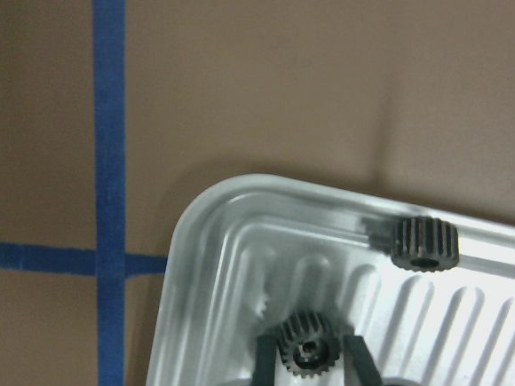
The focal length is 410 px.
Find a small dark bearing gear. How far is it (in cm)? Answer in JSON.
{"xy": [308, 342], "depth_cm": 14.9}
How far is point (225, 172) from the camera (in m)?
0.14
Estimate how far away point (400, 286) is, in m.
0.15
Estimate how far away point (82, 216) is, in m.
0.14
